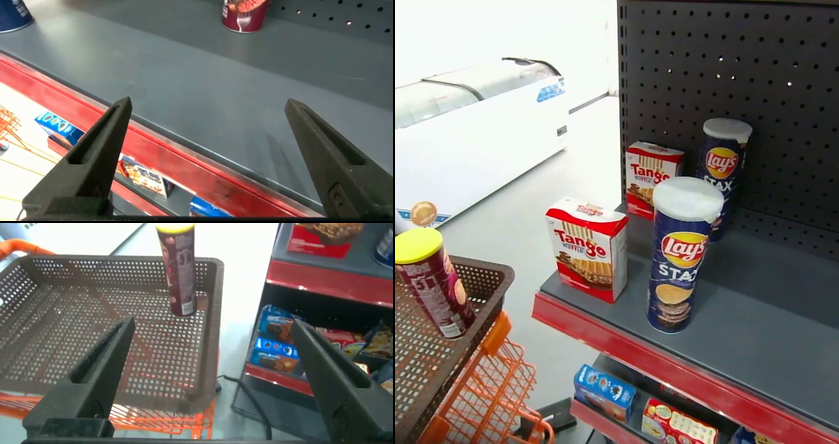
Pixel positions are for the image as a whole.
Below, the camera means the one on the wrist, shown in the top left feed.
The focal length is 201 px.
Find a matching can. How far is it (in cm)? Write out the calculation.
Location: (246, 14)
Edge pixels: (222, 16), (265, 16)
Span in pixels = 265 − 222 = 43 px
Actual span ≈ 7.1 cm
Depth = focal length × actual span / span in pixels = 201 × 7.1 / 43 = 33.2 cm
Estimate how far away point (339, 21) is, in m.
0.36
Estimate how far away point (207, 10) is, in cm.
39.5
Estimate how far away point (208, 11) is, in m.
0.39
